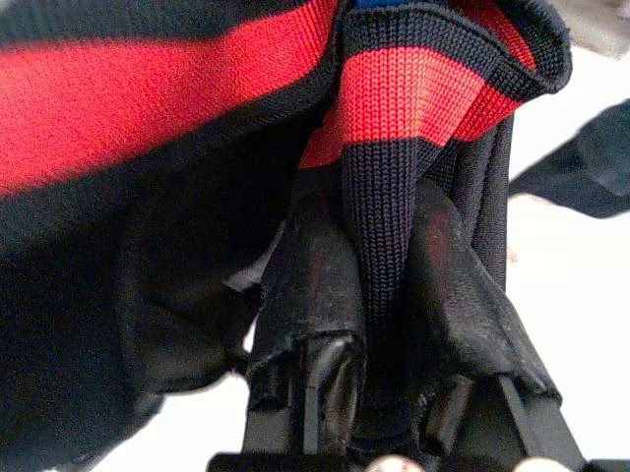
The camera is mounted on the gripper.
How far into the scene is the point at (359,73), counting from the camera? About 63 mm.
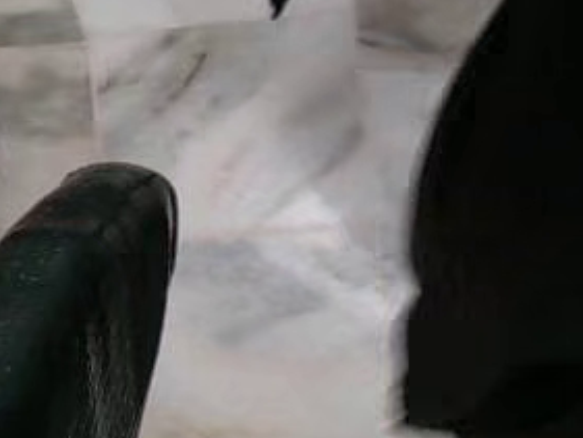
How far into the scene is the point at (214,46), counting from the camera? About 1039 mm.
